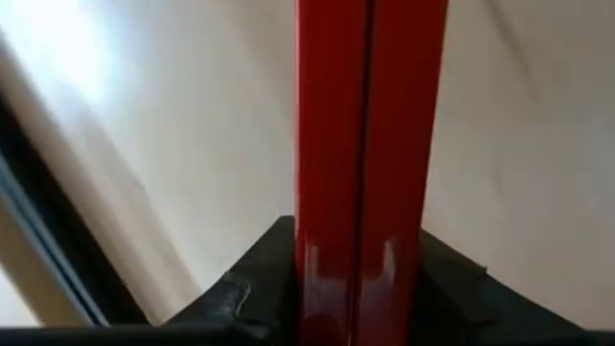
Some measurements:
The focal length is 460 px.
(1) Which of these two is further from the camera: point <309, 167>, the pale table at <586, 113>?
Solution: The pale table at <586, 113>.
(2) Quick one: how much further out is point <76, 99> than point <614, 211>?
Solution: 8.7 cm.
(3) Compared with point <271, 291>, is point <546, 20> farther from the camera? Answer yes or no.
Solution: Yes.
